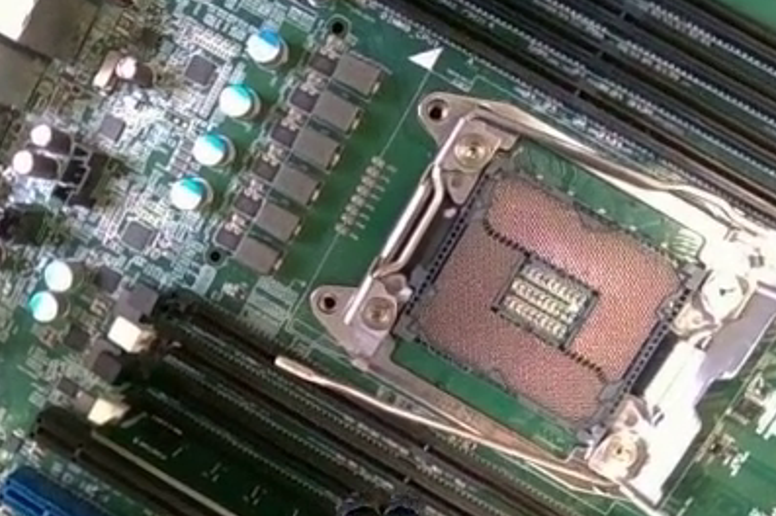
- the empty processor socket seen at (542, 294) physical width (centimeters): 6
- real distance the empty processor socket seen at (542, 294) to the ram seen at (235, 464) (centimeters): 9
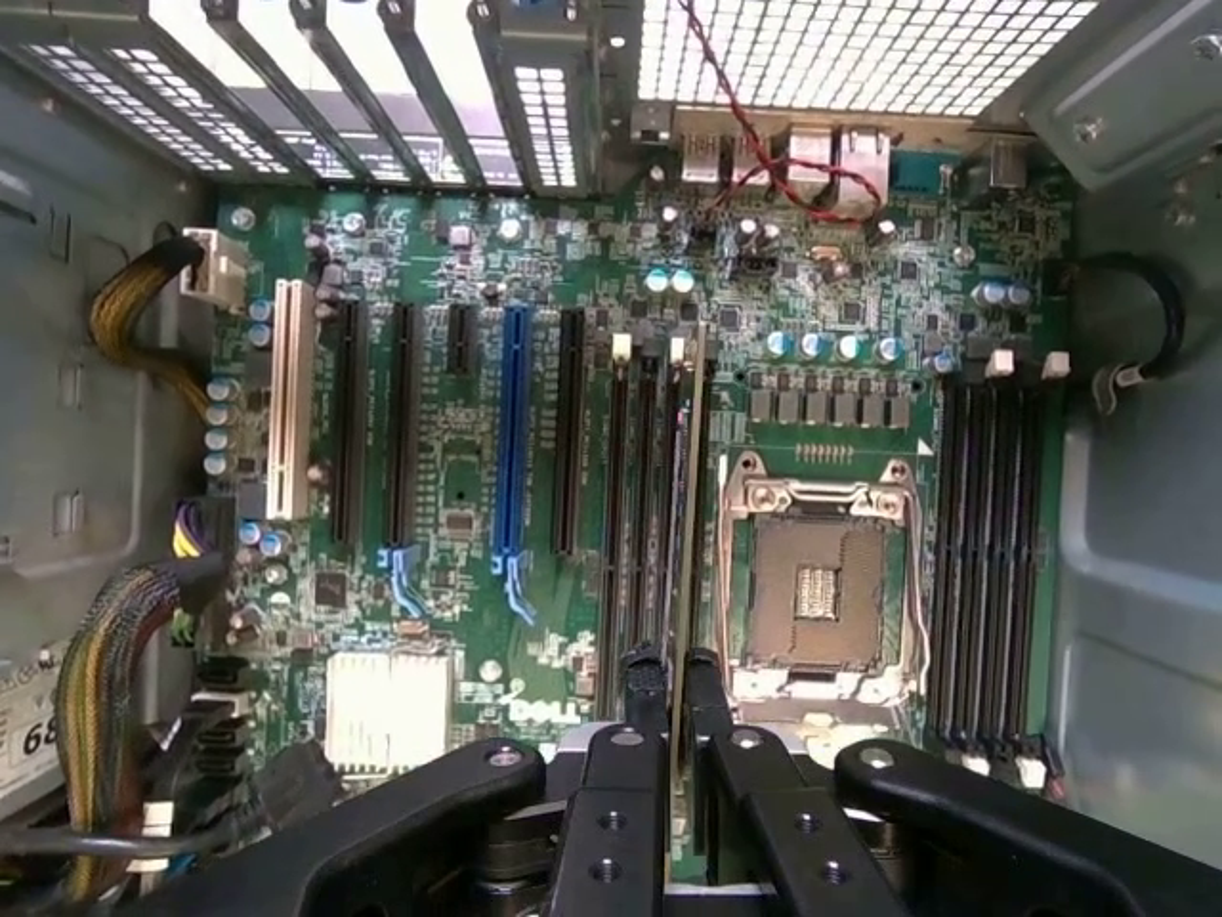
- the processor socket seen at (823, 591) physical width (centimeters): 8
